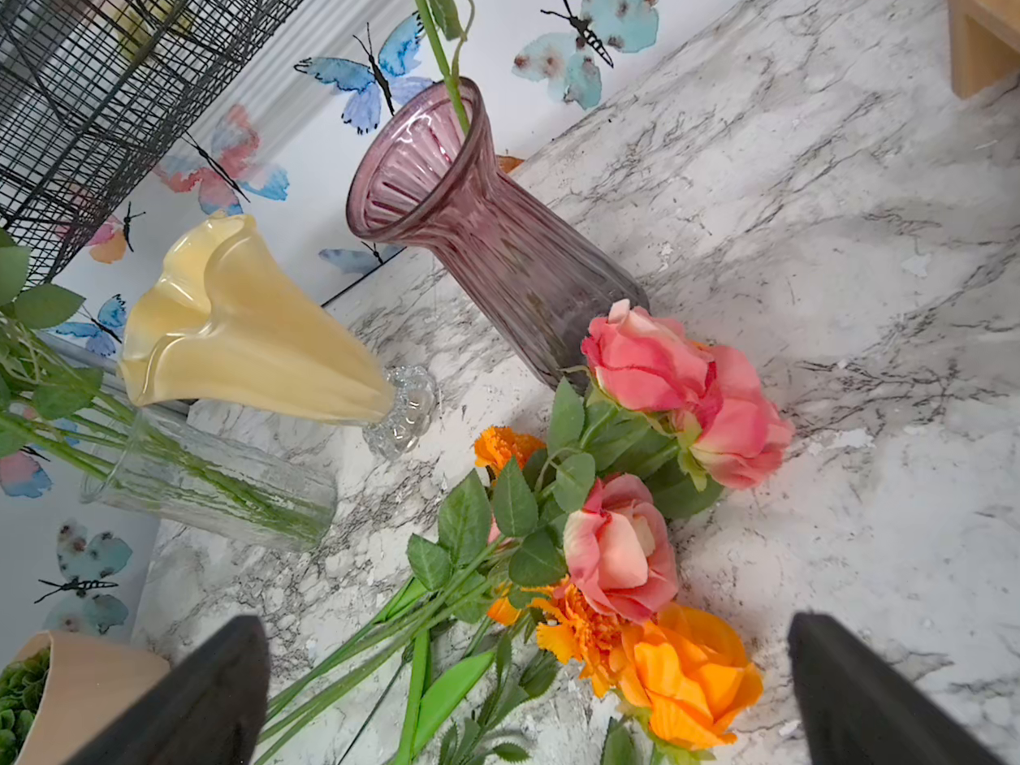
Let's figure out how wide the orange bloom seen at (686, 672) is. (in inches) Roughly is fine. 2 inches
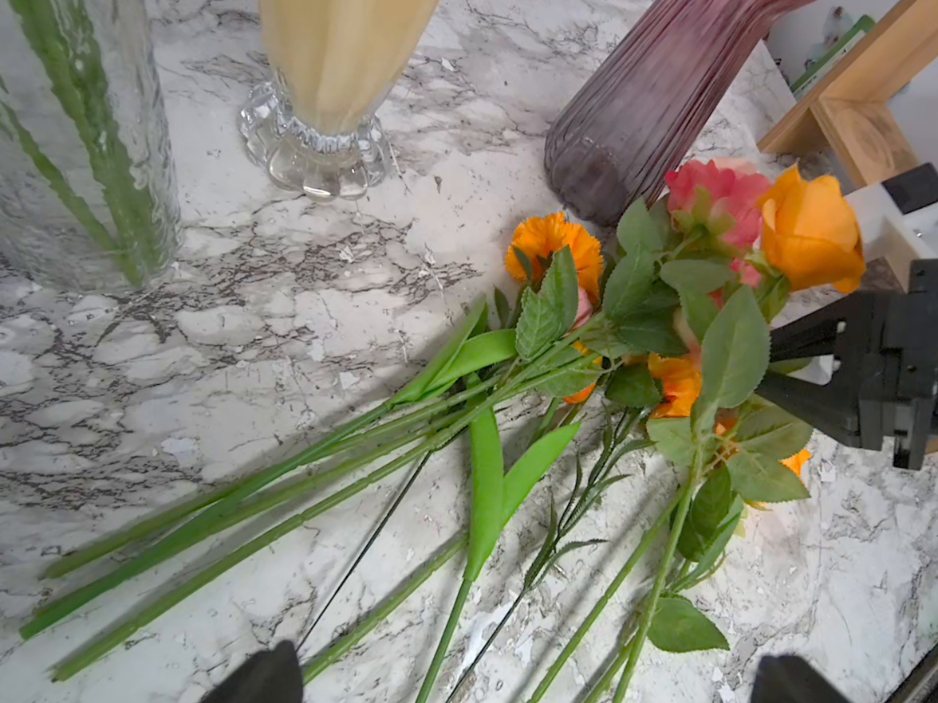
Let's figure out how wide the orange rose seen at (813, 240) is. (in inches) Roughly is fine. 2 inches
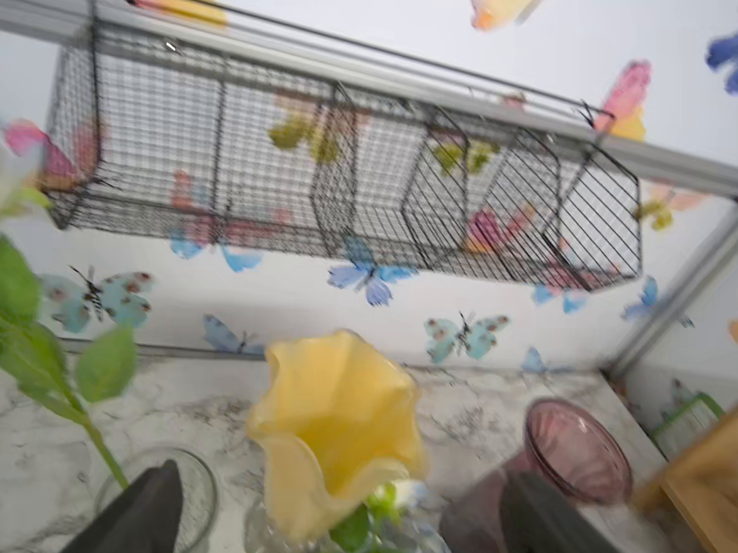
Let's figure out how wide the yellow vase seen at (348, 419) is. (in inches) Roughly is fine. 5 inches
